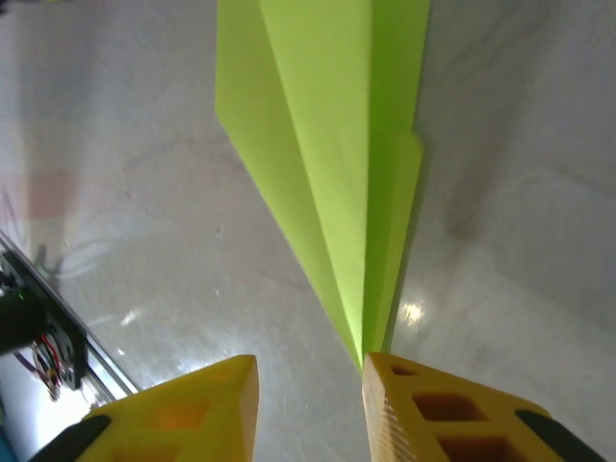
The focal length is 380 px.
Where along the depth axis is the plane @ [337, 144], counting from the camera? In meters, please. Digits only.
0.134

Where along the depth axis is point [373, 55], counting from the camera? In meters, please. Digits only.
0.119

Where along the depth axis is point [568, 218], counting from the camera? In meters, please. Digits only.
0.098

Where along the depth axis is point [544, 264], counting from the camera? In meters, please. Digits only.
0.103

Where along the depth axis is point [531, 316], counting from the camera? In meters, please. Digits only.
0.108

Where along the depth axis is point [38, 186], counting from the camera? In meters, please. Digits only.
0.340

